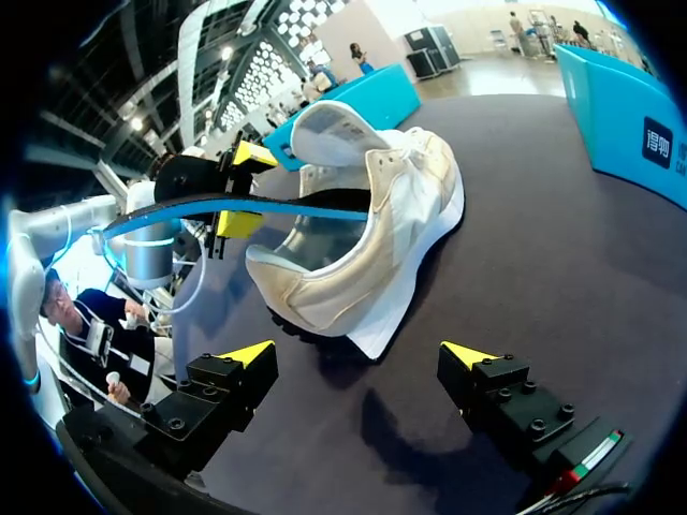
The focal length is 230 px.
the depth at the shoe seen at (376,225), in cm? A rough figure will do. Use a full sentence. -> The shoe seen at (376,225) appears at a camera distance of 15 cm.
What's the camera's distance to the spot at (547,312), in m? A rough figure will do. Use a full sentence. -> From where the picture was taken, the spot at (547,312) is about 0.12 m away.
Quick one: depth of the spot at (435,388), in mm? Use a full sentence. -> From where the picture was taken, the spot at (435,388) is about 140 mm away.
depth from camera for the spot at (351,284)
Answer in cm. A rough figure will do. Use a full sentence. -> From where the picture was taken, the spot at (351,284) is about 14 cm away.
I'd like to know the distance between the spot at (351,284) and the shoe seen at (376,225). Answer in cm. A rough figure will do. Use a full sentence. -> The spot at (351,284) and the shoe seen at (376,225) are 4 cm apart.
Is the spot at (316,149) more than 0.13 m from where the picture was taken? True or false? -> true
